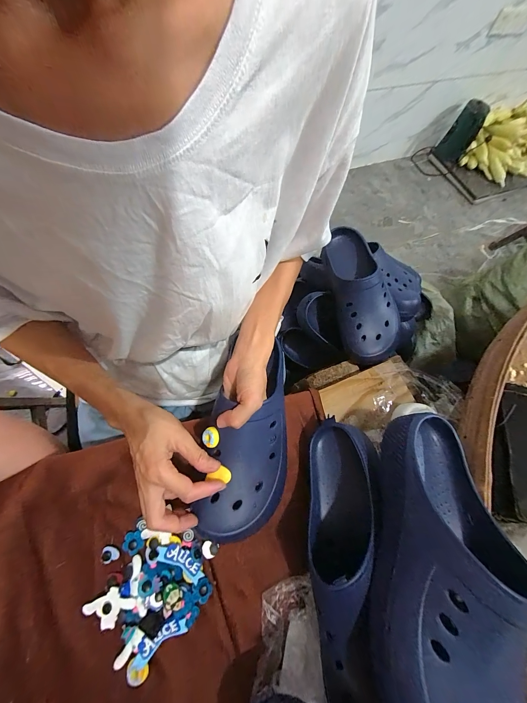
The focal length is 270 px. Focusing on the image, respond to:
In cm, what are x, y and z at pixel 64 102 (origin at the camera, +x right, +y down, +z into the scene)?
(-9.5, -11.9, 12.9)

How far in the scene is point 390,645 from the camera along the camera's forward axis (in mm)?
223

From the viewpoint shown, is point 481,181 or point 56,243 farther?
point 481,181

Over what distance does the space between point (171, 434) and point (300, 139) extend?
0.311 meters

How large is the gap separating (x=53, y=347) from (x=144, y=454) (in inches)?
7.06

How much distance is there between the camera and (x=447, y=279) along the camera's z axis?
1472 mm

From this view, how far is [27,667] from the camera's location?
11.74 inches

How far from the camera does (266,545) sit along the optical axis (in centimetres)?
35.9

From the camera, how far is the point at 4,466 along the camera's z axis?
483mm

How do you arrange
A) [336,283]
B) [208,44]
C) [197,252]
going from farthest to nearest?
[336,283]
[197,252]
[208,44]

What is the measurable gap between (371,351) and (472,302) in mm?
915

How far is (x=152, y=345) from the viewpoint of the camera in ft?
1.066

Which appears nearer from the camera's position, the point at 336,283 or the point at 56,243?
the point at 56,243

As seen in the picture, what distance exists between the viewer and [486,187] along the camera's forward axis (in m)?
1.918

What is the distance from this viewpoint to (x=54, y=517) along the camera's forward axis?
1.135ft

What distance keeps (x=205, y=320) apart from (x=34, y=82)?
19.6 centimetres

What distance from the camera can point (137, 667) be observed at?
0.972ft

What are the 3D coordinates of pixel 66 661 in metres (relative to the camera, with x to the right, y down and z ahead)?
(-0.225, 0.354, 0.307)

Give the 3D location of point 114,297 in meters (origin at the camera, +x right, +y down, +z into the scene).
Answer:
(-0.127, -0.046, 0.228)

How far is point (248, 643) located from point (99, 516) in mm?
239

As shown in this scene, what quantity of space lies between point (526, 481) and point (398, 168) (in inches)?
84.75

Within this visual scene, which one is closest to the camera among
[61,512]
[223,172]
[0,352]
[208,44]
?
[208,44]

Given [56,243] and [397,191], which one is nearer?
[56,243]
